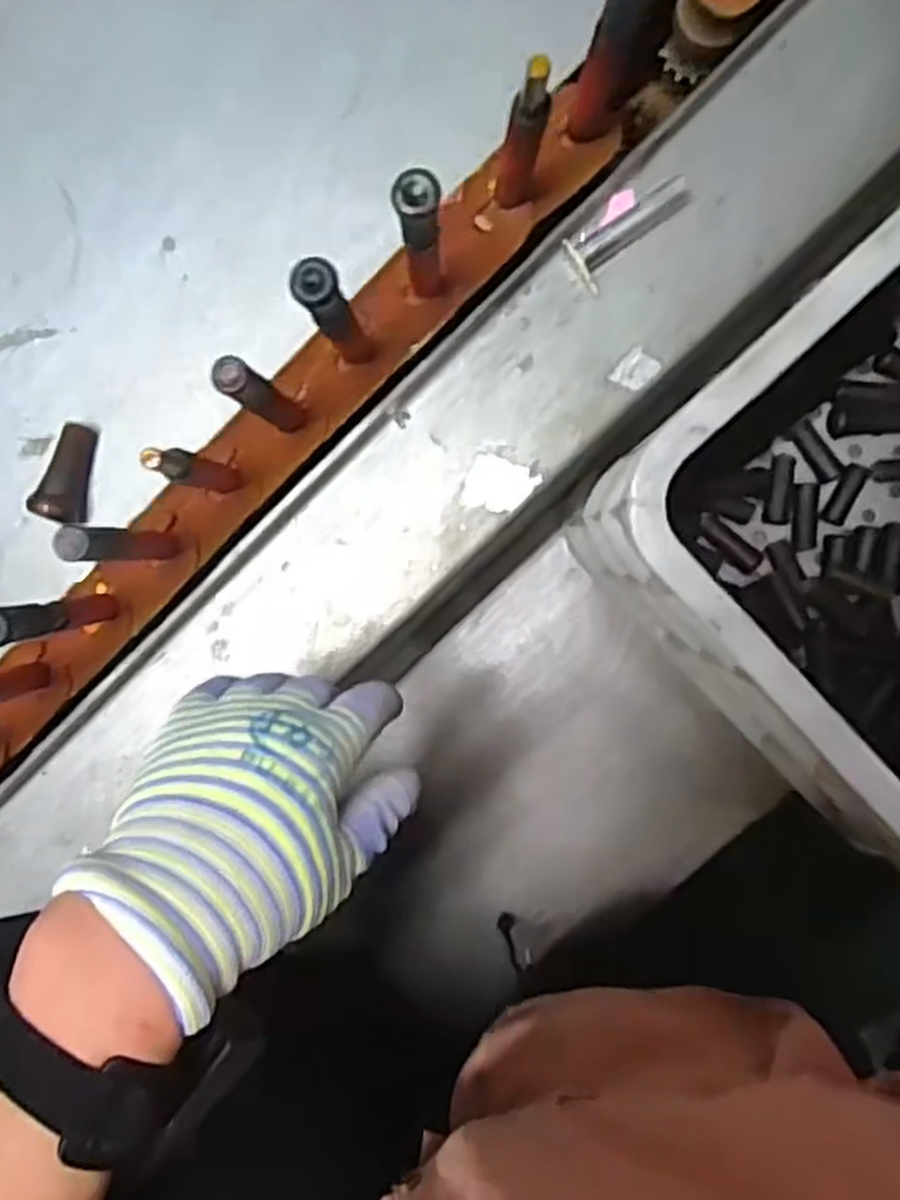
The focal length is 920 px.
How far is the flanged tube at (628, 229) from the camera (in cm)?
48.8
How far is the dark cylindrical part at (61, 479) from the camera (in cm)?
53.2
